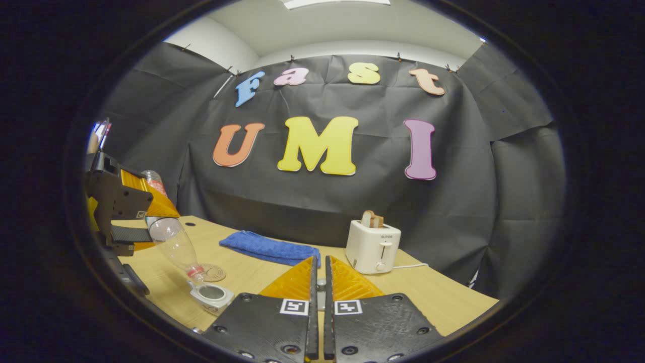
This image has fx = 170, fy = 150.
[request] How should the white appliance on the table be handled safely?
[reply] Ensure that it is switched off, unplugged and cool, then lift it by the sides of its body while keeping it level.
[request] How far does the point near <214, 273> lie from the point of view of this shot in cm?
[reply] It's roughly 26.9 centimetres from the lens.
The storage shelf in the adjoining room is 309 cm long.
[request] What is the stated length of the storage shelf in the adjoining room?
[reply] 309 cm
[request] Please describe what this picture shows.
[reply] A fisheye view shows a black gripper with orange fingers in front of a wooden table holding a white toaster, a blue cloth and a clear bottle, with another gripper at the left and colourful letters reading "Fast UMI" on a black backdrop.
